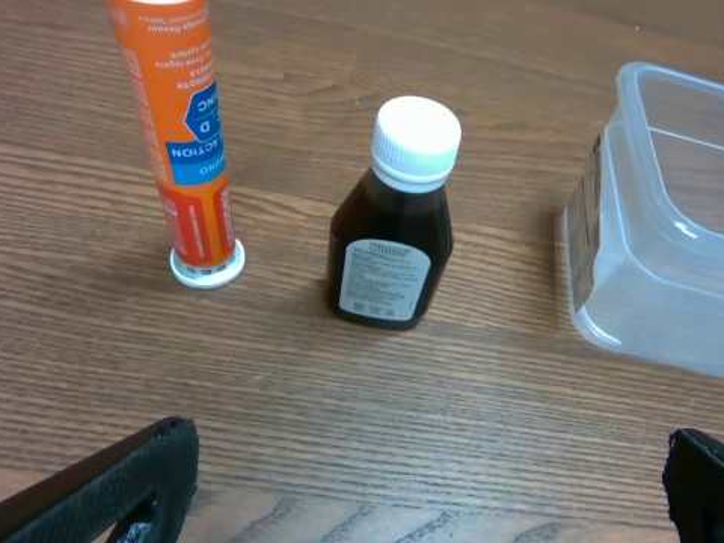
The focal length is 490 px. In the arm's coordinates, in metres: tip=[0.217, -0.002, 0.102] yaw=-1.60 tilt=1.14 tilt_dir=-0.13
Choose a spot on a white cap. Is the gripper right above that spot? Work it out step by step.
White cap: at (417, 138)
Where the gripper would land: below the picture
Gap right in the picture ≈ -0.004 m
Gap up in the picture ≈ 0.101 m
Picture right, in the arm's axes = (cos(yaw), sin(yaw)) = (cos(-1.60), sin(-1.60)) = (-0.029, -1.000)
Picture up, in the arm's axes = (-sin(yaw), cos(yaw)) = (1.000, -0.029)
Move = gap right * picture right + gap up * picture up = -0.004 * (-0.029, -1.000) + 0.101 * (1.000, -0.029) = (0.101, 0.001) m
Target = tip + move = (0.217, -0.002) + (0.101, 0.001) = (0.318, -0.001) m
Length of the move = sqrt(0.101^2 + 0.001^2) = 0.101 m
Lined up (within 0.02 m)? 0.101 >= 0.02, so no
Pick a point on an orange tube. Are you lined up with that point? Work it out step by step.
Orange tube: at (162, 27)
Where the gripper would land: below the picture
Gap right in the picture ≈ -0.082 m
Gap up in the picture ≈ 0.108 m
Picture right, in the arm's axes = (cos(yaw), sin(yaw)) = (cos(-1.60), sin(-1.60)) = (-0.029, -1.000)
Picture up, in the arm's axes = (-sin(yaw), cos(yaw)) = (1.000, -0.029)
Move = gap right * picture right + gap up * picture up = -0.082 * (-0.029, -1.000) + 0.108 * (1.000, -0.029) = (0.110, 0.079) m
Target = tip + move = (0.217, -0.002) + (0.110, 0.079) = (0.327, 0.077) m
Length of the move = sqrt(0.110^2 + 0.079^2) = 0.135 m
Lined up (within 0.02 m)? 0.135 >= 0.02, so no
